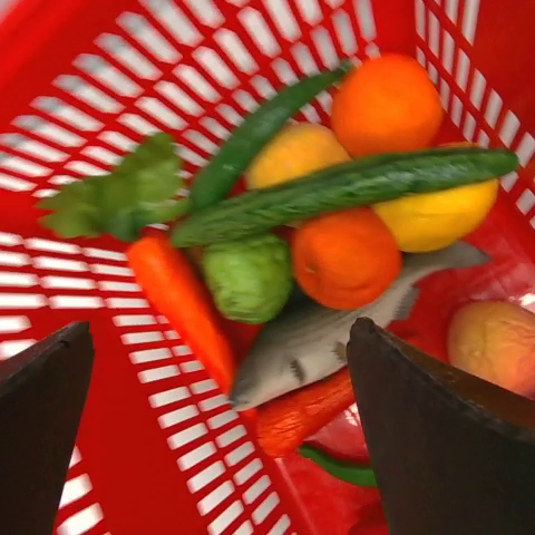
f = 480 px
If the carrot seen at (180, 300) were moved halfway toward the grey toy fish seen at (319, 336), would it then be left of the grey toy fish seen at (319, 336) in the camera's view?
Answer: yes
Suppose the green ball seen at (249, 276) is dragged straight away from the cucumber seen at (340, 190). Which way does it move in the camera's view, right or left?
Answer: left
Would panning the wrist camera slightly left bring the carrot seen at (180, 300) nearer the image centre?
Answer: yes
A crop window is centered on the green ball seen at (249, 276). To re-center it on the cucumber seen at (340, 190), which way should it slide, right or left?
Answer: right
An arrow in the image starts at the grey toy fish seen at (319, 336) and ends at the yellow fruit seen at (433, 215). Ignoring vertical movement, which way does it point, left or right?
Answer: right
